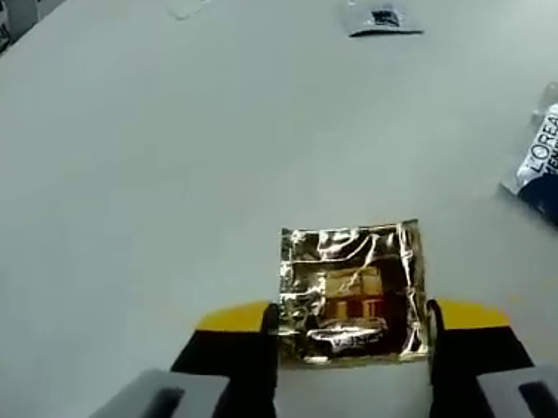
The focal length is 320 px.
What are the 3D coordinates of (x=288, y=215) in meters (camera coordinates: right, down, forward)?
(0.005, 0.003, 0.154)

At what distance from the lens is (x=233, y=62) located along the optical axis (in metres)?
0.221

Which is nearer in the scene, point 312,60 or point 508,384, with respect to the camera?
point 508,384

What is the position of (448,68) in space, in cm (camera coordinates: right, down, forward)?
(11.6, -9.7, 17.8)

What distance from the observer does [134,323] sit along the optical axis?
14.4cm

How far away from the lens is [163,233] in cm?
16.4

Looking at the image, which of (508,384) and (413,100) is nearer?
(508,384)

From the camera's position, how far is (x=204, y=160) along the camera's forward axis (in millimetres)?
181

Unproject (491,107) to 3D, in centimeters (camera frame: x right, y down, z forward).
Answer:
(13.3, -6.2, 15.7)

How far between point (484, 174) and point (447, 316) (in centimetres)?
9.3

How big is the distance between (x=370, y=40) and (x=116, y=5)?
1.398 ft

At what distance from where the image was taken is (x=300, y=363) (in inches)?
4.79

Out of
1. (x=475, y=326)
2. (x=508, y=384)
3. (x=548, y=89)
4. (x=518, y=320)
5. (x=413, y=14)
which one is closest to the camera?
(x=508, y=384)

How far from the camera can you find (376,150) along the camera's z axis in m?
0.160

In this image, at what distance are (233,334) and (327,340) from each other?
0.048 meters

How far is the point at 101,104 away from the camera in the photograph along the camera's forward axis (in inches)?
9.34

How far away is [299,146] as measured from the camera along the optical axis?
0.172 m

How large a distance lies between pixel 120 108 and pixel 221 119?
10.3 cm

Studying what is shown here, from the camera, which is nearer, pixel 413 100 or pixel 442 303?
pixel 442 303

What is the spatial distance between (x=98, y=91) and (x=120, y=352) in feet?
0.753

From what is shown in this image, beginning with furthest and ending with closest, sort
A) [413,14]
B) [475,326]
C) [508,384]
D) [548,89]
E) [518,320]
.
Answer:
[413,14], [548,89], [518,320], [475,326], [508,384]

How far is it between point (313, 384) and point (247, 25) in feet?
0.895

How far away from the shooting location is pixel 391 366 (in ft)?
0.369
